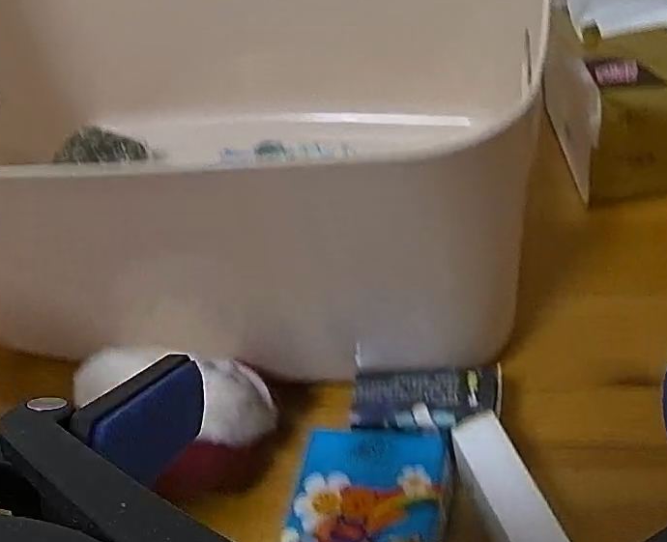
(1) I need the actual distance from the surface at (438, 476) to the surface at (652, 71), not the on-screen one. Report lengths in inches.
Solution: 7.7 in.
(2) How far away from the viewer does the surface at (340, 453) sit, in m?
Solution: 0.234 m.
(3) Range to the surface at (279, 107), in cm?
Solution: 40.4 cm.
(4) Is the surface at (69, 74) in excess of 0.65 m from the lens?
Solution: No.
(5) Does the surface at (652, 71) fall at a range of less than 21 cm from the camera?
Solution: No.
